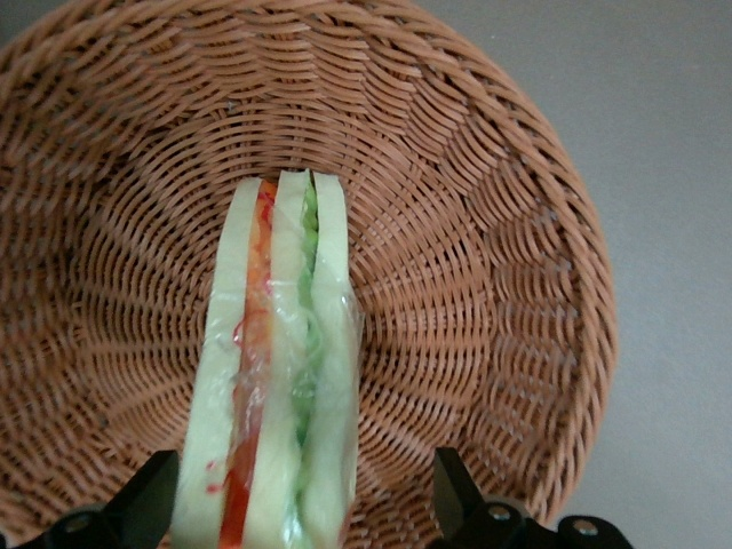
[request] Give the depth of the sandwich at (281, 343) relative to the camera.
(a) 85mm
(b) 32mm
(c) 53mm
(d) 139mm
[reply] (d)
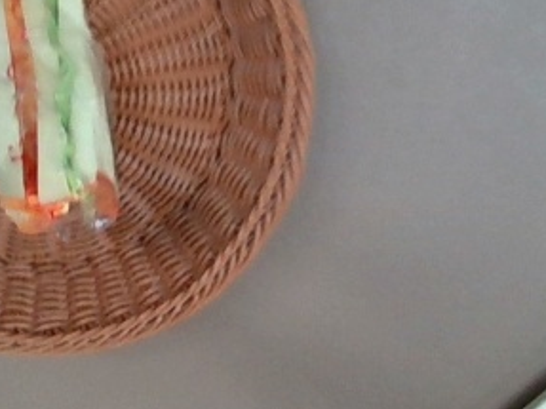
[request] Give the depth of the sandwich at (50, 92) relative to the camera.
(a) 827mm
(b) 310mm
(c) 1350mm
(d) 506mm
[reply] (b)
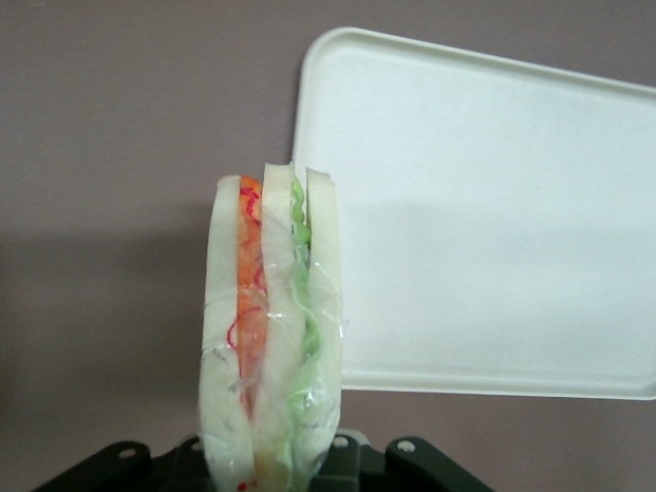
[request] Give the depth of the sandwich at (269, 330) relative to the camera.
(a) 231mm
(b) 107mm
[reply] (b)
